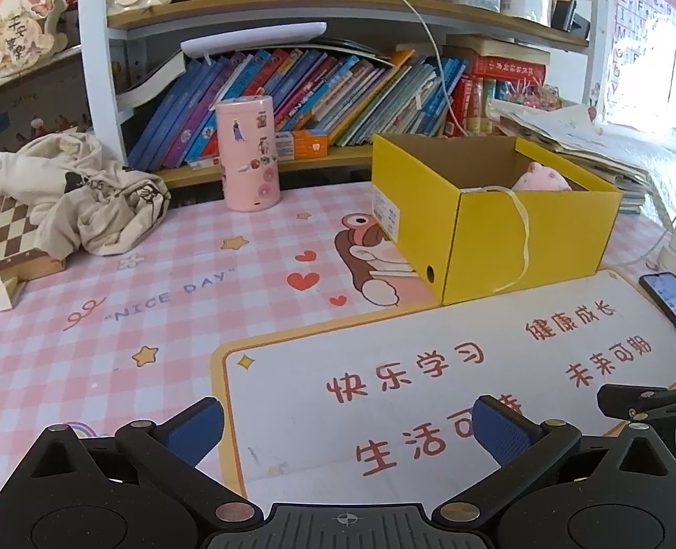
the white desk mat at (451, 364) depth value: 30.4 cm
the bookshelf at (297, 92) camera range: 62.5 cm
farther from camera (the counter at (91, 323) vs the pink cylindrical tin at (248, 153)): the pink cylindrical tin
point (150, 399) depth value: 27.3 cm
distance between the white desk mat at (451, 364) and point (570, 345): 13.0 cm
